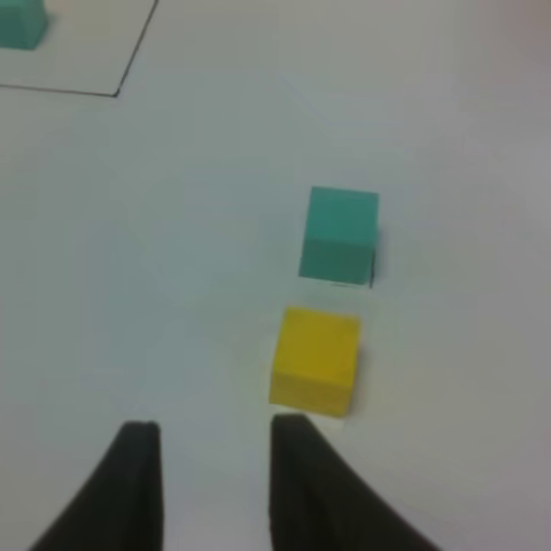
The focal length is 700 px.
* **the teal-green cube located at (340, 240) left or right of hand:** right
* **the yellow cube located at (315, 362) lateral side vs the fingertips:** right
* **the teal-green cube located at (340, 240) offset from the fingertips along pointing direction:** 27.5 cm
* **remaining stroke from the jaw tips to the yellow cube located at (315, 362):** 21.1 cm
